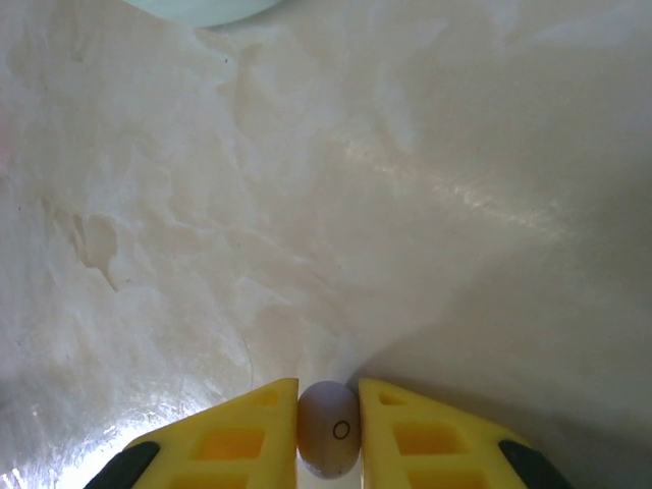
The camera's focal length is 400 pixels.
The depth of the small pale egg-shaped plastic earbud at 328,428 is 9 centimeters.
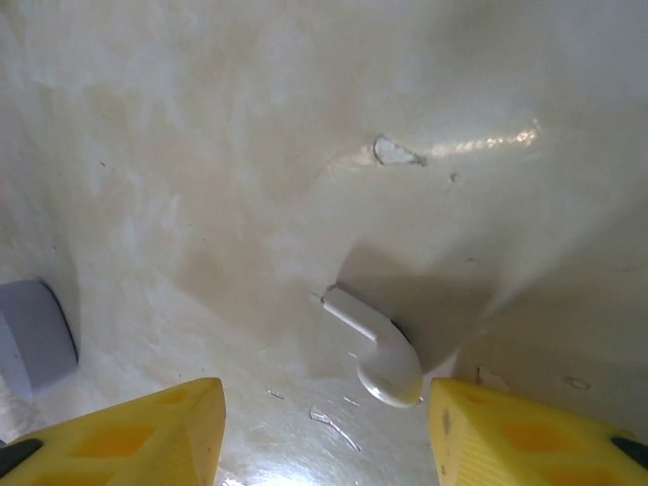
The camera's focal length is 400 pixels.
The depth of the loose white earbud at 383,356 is 9 centimeters.
